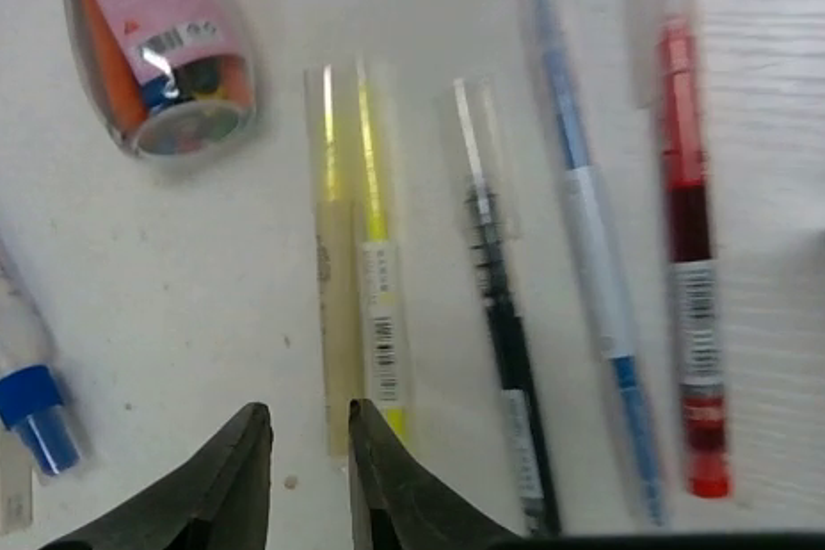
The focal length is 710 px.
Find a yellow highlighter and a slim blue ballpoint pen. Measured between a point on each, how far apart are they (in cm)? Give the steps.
Yellow highlighter: pixel (328, 114), depth ≈ 20.8 cm
Slim blue ballpoint pen: pixel (592, 241), depth ≈ 17.7 cm
Gap in the image plane ≈ 7.9 cm
Depth gap = 20.8 - 17.7 = 3.1 cm
Total distance = sqrt(gap in the image plane^2 + depth gap^2) = sqrt(7.9^2 + 3.1^2) = 8.5 cm
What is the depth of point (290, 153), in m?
0.22
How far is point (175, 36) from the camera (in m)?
0.19
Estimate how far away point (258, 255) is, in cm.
22.5
